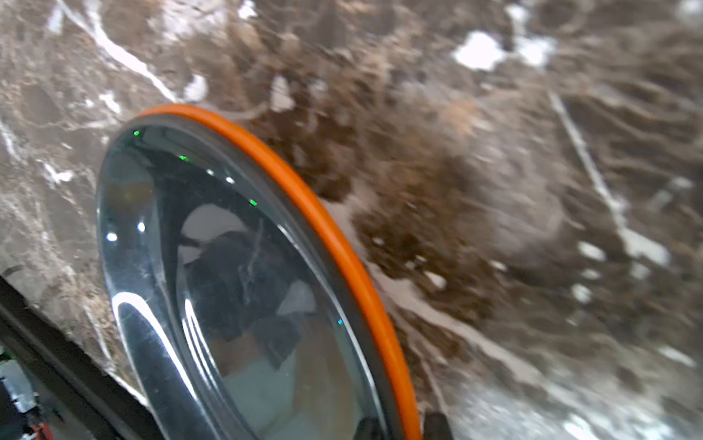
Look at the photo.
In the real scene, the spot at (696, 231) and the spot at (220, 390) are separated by 0.168 meters, point to point.
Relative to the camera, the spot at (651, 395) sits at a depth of 0.079 meters.
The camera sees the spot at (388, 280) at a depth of 0.114 meters.
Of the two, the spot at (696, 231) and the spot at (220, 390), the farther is the spot at (220, 390).
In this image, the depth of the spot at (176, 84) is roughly 0.146 meters.
